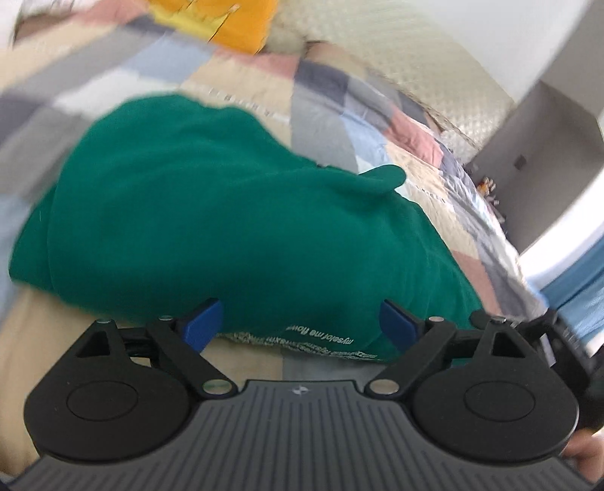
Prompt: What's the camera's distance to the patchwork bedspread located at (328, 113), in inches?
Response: Roughly 27.5 in.

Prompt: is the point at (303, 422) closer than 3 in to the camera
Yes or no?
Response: Yes.

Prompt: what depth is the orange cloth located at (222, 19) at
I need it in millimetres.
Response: Depth: 695 mm.

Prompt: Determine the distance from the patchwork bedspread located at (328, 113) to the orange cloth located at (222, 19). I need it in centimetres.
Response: I get 51.2 cm.

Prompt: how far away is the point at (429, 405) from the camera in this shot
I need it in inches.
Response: The depth is 2.0 in.

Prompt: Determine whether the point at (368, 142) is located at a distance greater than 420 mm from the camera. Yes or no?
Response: Yes.

